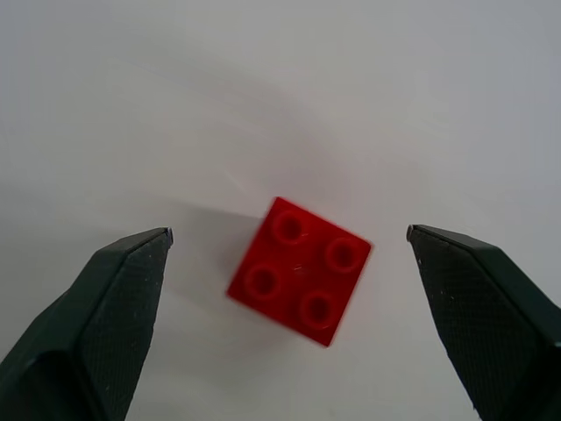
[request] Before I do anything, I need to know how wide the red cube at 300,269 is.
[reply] About 3.3 cm
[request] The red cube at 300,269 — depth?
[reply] About 10.0 cm
